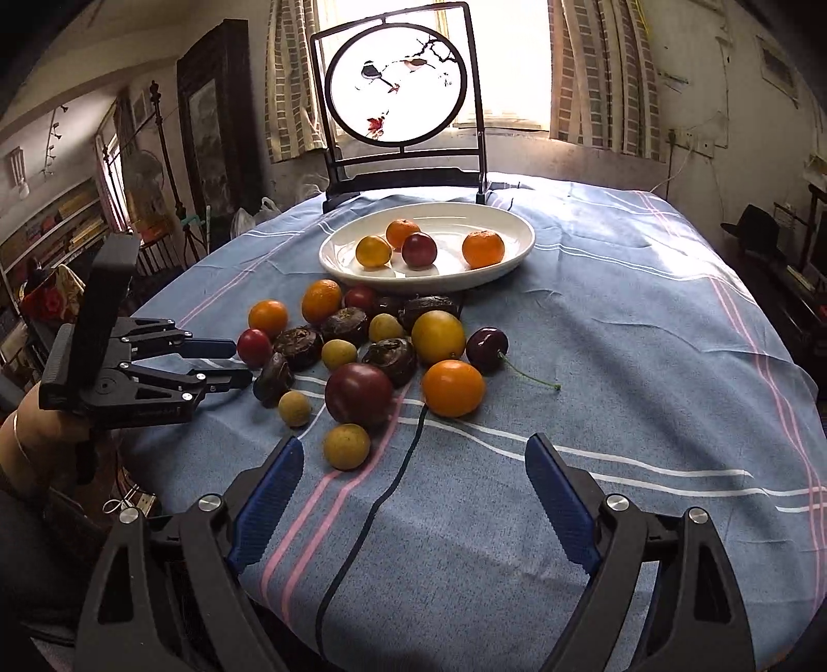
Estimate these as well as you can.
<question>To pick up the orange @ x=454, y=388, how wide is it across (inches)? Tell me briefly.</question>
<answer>The breadth of the orange @ x=454, y=388 is about 1.5 inches.</answer>
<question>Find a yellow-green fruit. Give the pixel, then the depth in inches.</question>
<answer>x=347, y=446, 6.4 inches</answer>
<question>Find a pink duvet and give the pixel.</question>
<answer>I'd need a view that shows the pink duvet, and this one doesn't.</answer>
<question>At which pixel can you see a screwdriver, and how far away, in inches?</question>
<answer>This photo doesn't show any screwdriver.</answer>
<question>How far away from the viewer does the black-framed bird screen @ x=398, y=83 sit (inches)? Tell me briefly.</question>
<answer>The estimated depth of the black-framed bird screen @ x=398, y=83 from the camera is 18.9 inches.</answer>
